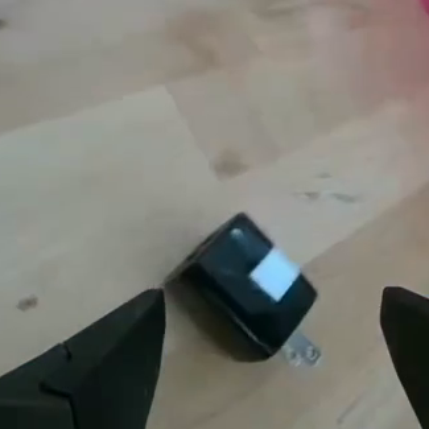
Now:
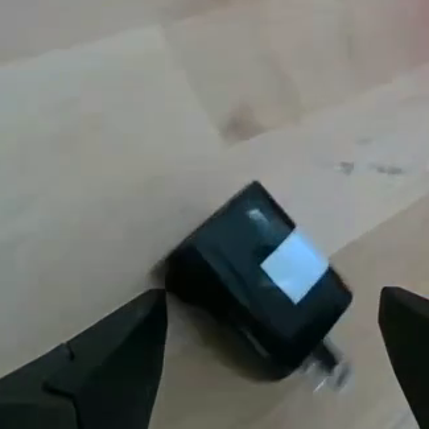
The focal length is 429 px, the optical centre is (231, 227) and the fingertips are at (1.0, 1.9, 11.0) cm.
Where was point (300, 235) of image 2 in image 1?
[277, 252]
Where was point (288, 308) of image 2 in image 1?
[270, 306]
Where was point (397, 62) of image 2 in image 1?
[350, 111]
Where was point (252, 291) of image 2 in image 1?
[242, 295]
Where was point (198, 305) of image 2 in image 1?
[199, 308]
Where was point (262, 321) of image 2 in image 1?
[250, 317]
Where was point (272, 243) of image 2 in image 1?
[256, 259]
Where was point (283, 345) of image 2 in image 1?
[266, 335]
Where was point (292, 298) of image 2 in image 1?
[273, 299]
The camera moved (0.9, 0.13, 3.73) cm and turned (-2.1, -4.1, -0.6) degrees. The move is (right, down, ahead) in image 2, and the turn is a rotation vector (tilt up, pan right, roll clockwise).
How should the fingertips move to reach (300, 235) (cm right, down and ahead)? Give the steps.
Same point in image 1: (277, 252)
Lens distortion: small
Corrected for the turn = (277, 252) rotated by (2.1, 4.1, 0.6) degrees = (308, 237)
Disparity in x = 308 - 300 = 8 px, too small to triangulate
Depth ≈ 10.7 cm
Right of the camera = (x - centre x) · depth / focal length = (300 - 231) · 10.7 / 429 = 1.7 cm
Down from the camera = (y - centre y) · depth / focal length = (235 - 227) · 10.7 / 429 = 0.2 cm
From the fingertips = (right, down, depth) - fingertips = (1.7, 0.2, 10.7) - (1.0, 1.9, 11.0) = (0.7, -1.7, -0.3) cm
If I closed now, would that point be between the fingertips? maybe
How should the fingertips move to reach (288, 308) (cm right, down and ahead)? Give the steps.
Same point in image 1: (270, 306)
Lens distortion: small
Corrected for the turn = (270, 306) rotated by (2.1, 4.1, 0.6) degrees = (300, 291)
Disparity in y = 291 - 308 = -17 px
Pixels from centre = 291 - 227 = 64 px
Depth = (focal length · move down - pixels from centre · move ahead) / disparity = (429 · 0.13 - 64 · 3.73) / (-17) = (55.77 - 238.72) / (-17) = -182.95 / (-17) = 10.8 cm
Right of the camera = (x - centre x) · depth / focal length = (288 - 231) · 10.8 / 429 = 1.4 cm
Down from the camera = (y - centre y) · depth / focal length = (308 - 227) · 10.8 / 429 = 2.0 cm
From the fingertips = (right, down, depth) - fingertips = (1.4, 2.0, 10.8) - (1.0, 1.9, 11.0) = (0.4, 0.1, -0.2) cm
If I closed now, would that point be between the fingertips? yes
